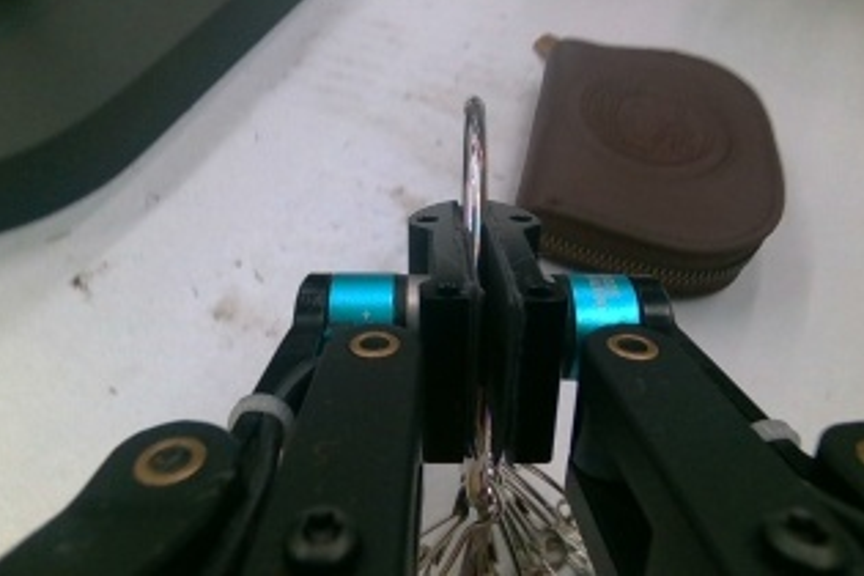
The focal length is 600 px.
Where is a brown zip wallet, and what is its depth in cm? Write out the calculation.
Location: (654, 179)
Edges: (531, 143), (784, 196)
Apparent size = sqrt((784 - 531)^2 + (196 - 143)^2) = 258 px
True size ≈ 8.4 cm
Depth = focal length * true size / apparent size = 600 * 8.4 / 258 = 19.5 cm
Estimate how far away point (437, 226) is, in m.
0.11
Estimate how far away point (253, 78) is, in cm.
26.1
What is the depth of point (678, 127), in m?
0.21
